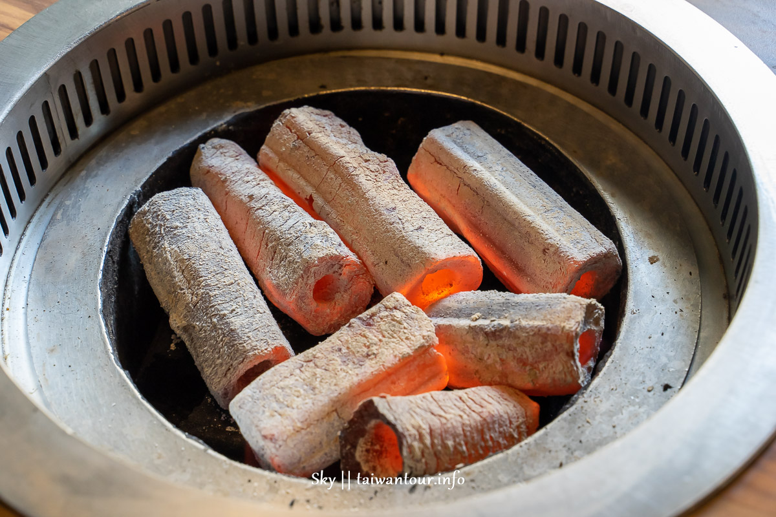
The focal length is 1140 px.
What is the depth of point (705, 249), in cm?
45.8
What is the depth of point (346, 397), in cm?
41.6
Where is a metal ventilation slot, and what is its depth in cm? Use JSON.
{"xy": [676, 117], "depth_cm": 48.1}
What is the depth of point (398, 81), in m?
0.532
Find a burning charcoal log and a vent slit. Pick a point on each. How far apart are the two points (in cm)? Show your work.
Burning charcoal log: pixel (369, 207), depth ≈ 47.2 cm
Vent slit: pixel (663, 104), depth ≈ 48.6 cm
Offset across the image ≈ 13.2 cm
Depth offset = 48.6 - 47.2 = 1.4 cm
Total distance = √(offset across the image² + depth offset²) = √(13.2² + 1.4²) = 13.3 cm
